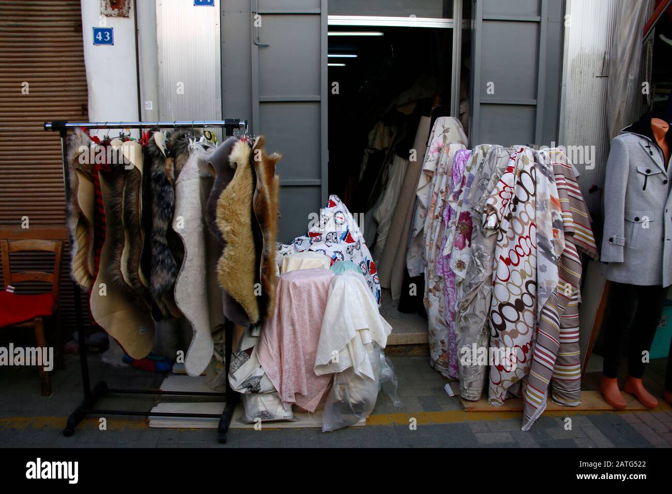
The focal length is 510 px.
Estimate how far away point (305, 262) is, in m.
3.812
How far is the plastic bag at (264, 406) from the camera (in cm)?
345.5
